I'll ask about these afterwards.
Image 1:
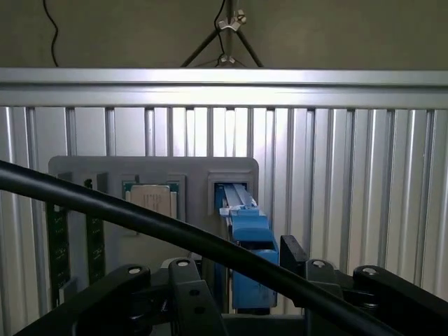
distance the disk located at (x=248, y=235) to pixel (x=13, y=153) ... 277mm
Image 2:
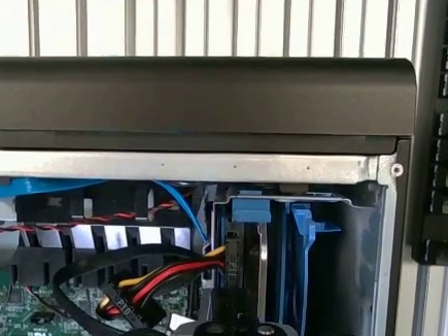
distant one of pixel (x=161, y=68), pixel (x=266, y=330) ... pixel (x=161, y=68)
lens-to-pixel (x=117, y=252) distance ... 228mm
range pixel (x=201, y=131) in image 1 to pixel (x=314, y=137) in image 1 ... 113mm
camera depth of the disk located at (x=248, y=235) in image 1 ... 112mm
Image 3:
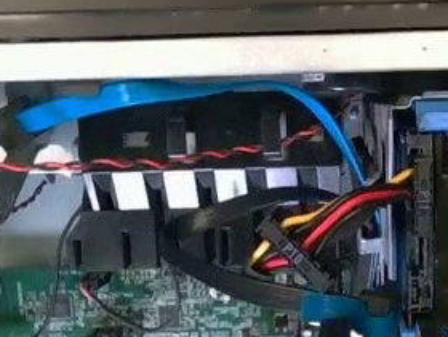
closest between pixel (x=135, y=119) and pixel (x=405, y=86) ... pixel (x=405, y=86)
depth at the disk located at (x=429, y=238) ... 196mm
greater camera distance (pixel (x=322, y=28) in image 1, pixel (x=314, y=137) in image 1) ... pixel (x=322, y=28) in image 1
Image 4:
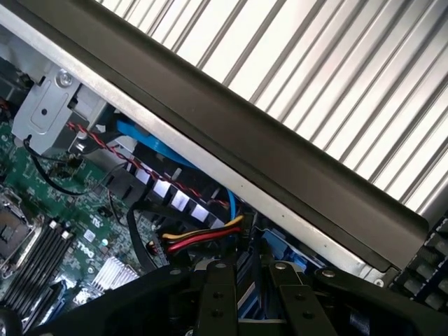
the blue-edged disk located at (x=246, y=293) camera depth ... 177mm
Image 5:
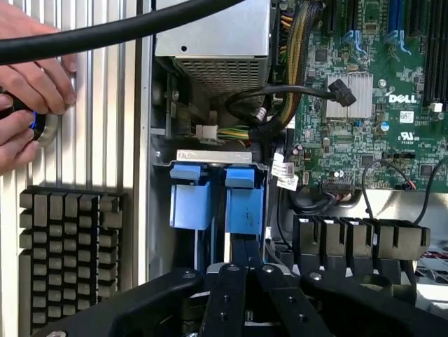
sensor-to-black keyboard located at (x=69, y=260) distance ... 311mm
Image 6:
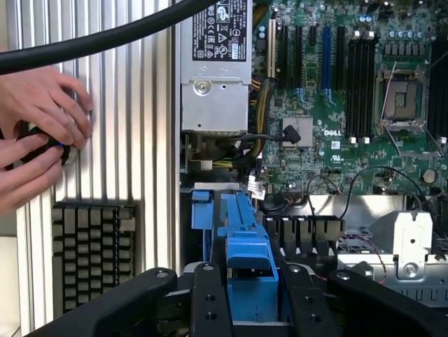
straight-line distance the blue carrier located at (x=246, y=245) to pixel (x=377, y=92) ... 394mm
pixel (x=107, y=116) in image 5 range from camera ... 338mm
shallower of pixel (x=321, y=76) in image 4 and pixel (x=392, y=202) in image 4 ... pixel (x=392, y=202) in image 4
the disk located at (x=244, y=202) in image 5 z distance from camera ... 161mm
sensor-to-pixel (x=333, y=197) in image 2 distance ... 174mm
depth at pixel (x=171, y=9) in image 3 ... 180mm
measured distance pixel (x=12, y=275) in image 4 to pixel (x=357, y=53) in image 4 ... 516mm
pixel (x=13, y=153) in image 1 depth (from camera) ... 273mm
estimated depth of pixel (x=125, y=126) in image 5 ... 335mm
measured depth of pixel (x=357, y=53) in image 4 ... 317mm
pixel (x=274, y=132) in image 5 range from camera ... 226mm
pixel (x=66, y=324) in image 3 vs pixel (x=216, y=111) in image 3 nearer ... pixel (x=216, y=111) in image 3
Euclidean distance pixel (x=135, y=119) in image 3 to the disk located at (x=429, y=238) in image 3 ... 124mm
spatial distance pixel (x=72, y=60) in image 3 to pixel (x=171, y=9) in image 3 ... 32mm
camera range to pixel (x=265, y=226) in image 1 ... 113mm
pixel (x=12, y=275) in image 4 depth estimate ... 359mm
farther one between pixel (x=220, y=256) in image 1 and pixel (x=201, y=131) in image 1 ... pixel (x=201, y=131) in image 1
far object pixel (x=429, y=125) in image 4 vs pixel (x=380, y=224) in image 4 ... pixel (x=429, y=125) in image 4
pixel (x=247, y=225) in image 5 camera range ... 161mm
